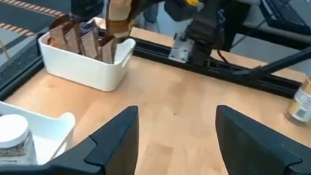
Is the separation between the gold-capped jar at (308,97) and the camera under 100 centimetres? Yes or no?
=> yes
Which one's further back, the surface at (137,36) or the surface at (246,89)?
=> the surface at (137,36)
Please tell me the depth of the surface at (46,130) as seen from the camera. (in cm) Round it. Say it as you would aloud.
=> forty-one centimetres
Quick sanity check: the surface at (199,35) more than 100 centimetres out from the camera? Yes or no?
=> no
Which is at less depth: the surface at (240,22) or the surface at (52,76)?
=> the surface at (52,76)
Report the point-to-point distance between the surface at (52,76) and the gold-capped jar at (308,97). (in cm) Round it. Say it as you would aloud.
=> fifty-eight centimetres
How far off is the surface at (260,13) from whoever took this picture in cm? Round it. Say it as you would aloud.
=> ninety-seven centimetres
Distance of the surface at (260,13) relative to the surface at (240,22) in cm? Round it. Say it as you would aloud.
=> thirteen centimetres
